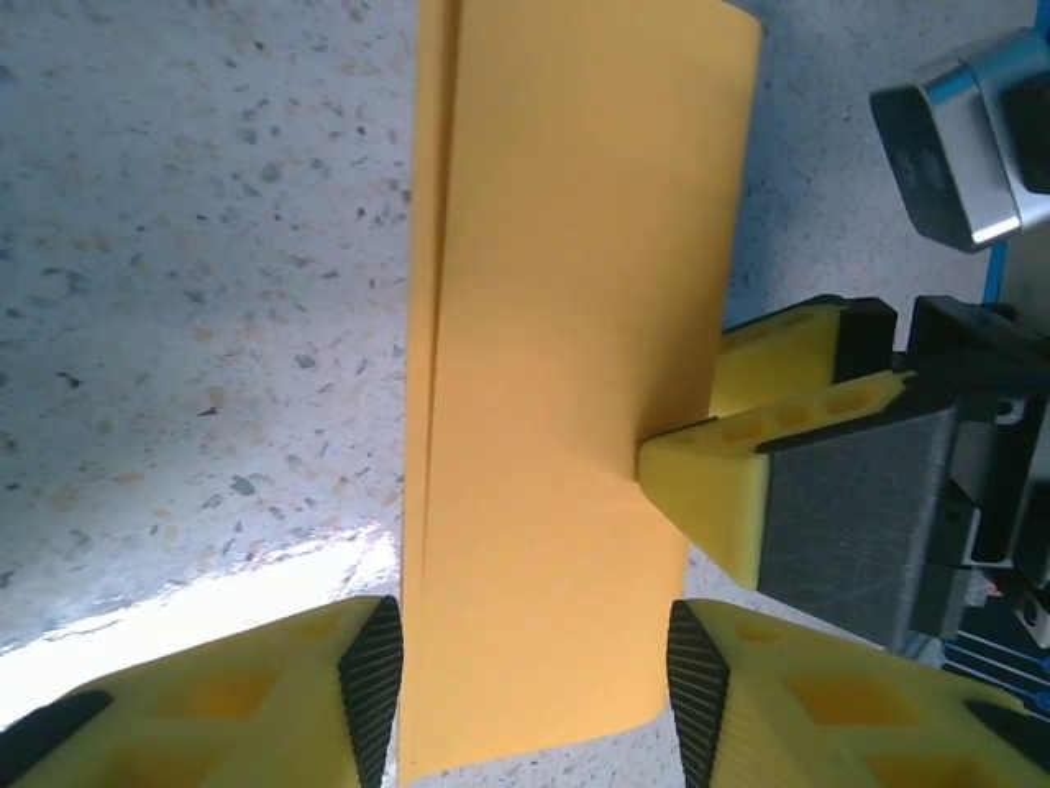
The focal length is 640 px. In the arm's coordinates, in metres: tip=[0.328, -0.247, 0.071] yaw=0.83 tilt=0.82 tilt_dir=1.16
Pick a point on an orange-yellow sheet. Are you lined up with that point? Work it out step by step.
Orange-yellow sheet: at (581, 123)
Where the gripper would land if it went straight down: (330, 508)
Offset right in the picture ~ 0.060 m
Offset up in the picture ~ 0.082 m
Picture right, in the arm's axes = (cos(yaw), sin(yaw)) = (cos(0.83), sin(0.83)) = (0.675, 0.738)
Picture up, in the arm's axes = (-sin(yaw), cos(yaw)) = (-0.738, 0.675)
Move = offset right * picture right + offset up * picture up = 0.060 * (0.675, 0.738) + 0.082 * (-0.738, 0.675) = (-0.020, 0.100) m
Goal = tip + move = (0.328, -0.247) + (-0.020, 0.100) = (0.308, -0.147) m
Distance to move = sqrt((-0.020)**2 + 0.100**2) = 0.102 m
Lined up (within 0.02 m)? 0.102 >= 0.02, so no
